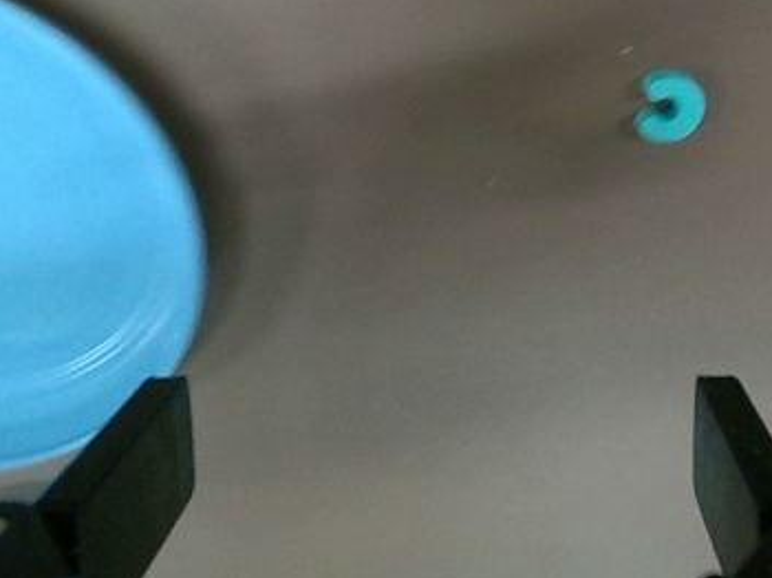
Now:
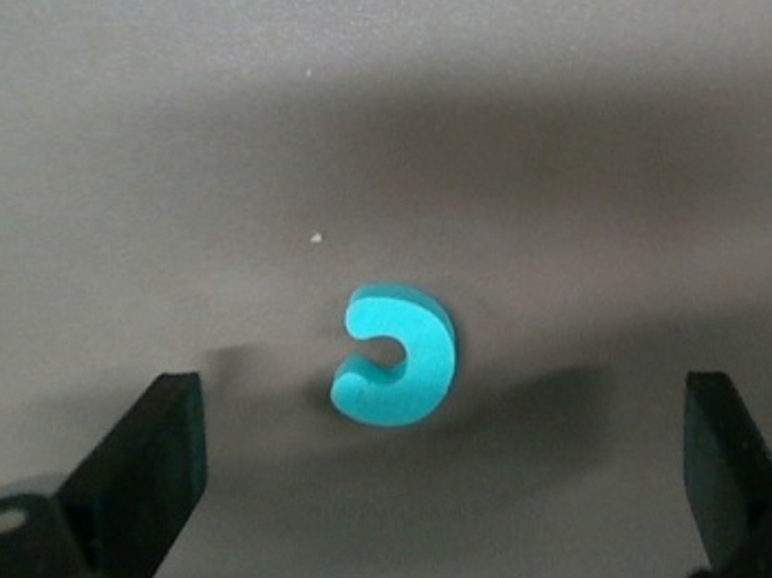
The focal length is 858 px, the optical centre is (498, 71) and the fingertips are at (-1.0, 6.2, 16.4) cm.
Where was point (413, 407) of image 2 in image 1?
[682, 131]
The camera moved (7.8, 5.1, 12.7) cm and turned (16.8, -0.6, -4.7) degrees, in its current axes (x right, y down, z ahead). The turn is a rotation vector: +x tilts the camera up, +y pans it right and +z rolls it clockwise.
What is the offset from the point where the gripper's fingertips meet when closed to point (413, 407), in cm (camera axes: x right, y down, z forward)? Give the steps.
In image 1: (682, 131)
Lens distortion: small
With the camera's turn undone = (682, 131) rotated by (-16.8, 0.6, 4.7) degrees = (688, 414)
Disparity in x = 688 - 413 = 275 px
Pixels from centre = 688 - 498 = 190 px
Depth = (focal length × move right - pixels from centre × move ahead) / disparity = (858 × 7.8 - 190 × 12.7) / 275 = (6692.4 - 2413) / 275 = 4279.4 / 275 = 15.6 cm
Right of the camera = (x - centre x) × depth / focal length = (413 - 498) × 15.6 / 858 = -1.5 cm
Down from the camera = (y - centre y) × depth / focal length = (407 - 71) × 15.6 / 858 = 6.1 cm
From the fingertips = (right, down, depth) - fingertips = (-1.5, 6.1, 15.6) - (-1.0, 6.2, 16.4) = (-0.5, -0.1, -0.8) cm
Between the fingers? yes
